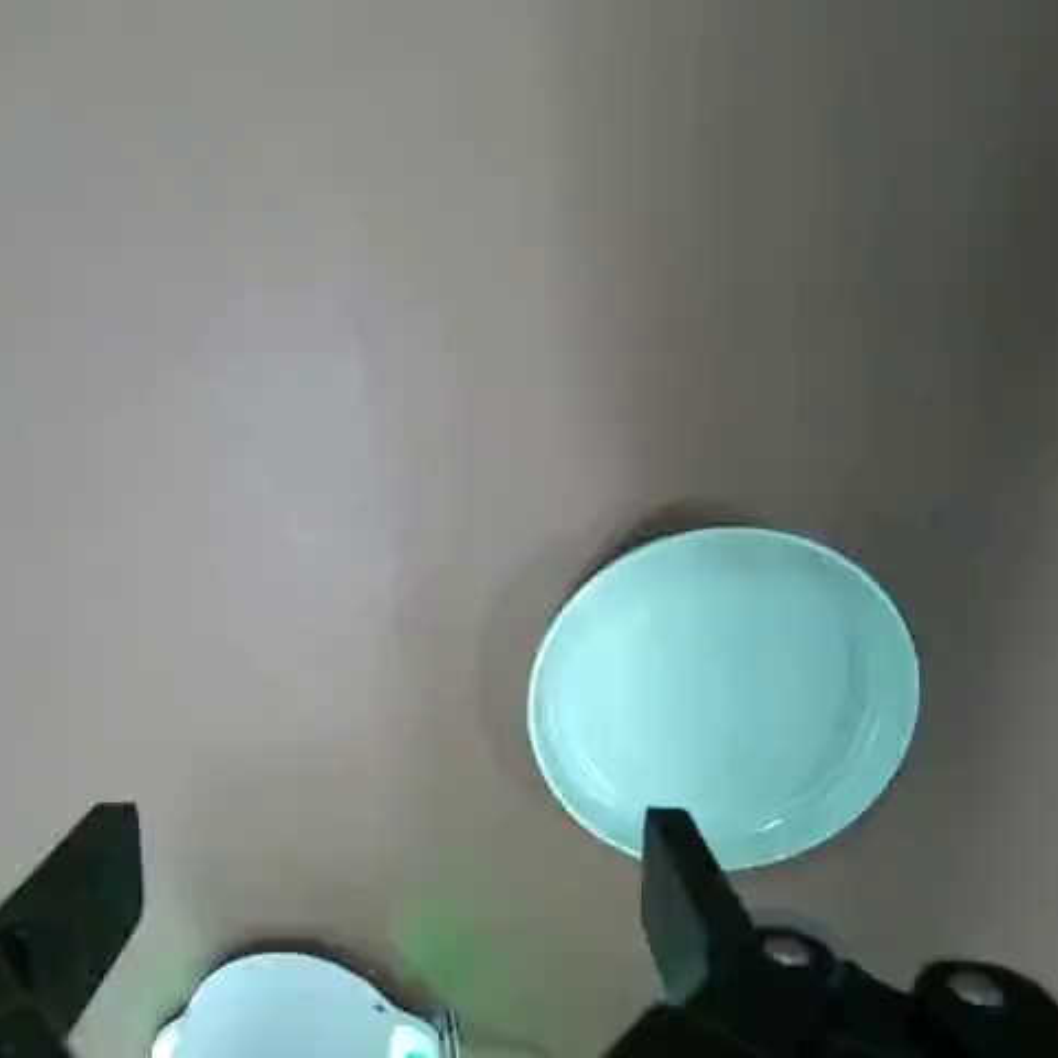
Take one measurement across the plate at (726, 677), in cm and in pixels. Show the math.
Actual size ~ 19.5 cm
Edge pixels: (534, 669), (914, 723)
Apparent size = sqrt((914 - 534)**2 + (723 - 669)**2) = 384 px
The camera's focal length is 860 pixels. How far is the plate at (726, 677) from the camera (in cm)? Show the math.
Depth = focal length * actual size / apparent size = 860 * 19.5 / 384 = 43.7 cm
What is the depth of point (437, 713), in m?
0.48
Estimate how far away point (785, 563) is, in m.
0.42
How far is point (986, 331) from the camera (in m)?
0.40
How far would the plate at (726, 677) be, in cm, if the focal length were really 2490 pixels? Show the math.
Depth = focal length * actual size / apparent size = 2490 * 19.5 / 384 = 126.4 cm
